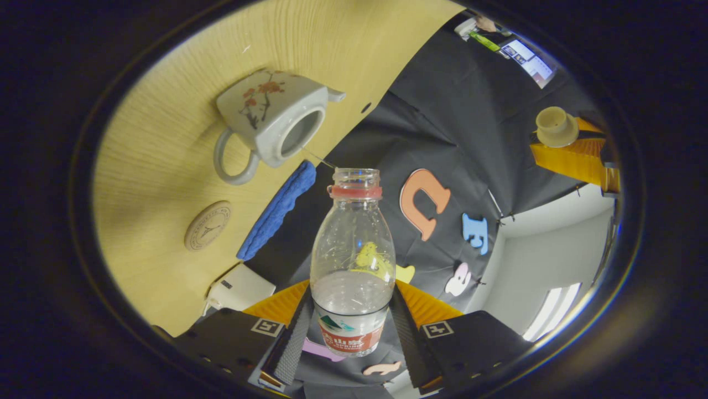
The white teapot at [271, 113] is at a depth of 0.09 meters.
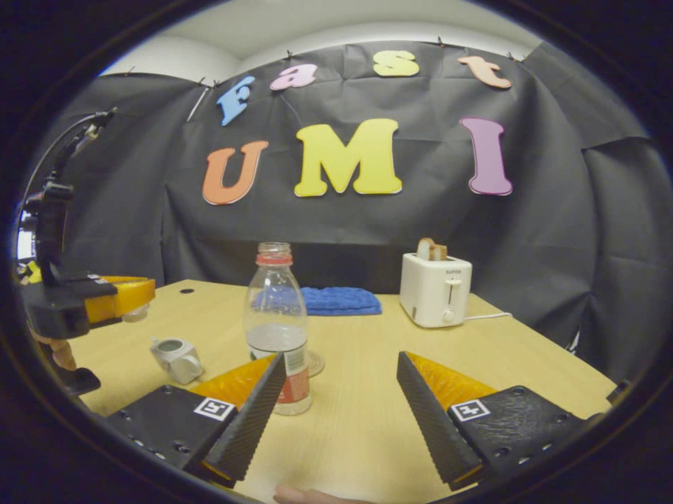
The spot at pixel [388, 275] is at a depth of 0.71 meters.
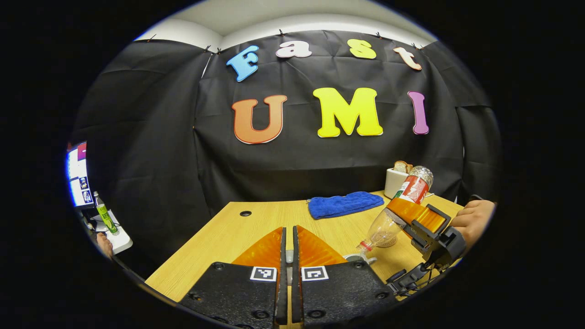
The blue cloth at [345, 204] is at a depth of 0.58 meters.
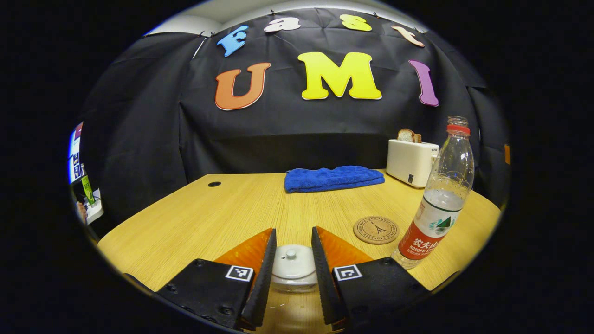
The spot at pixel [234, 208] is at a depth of 0.35 meters.
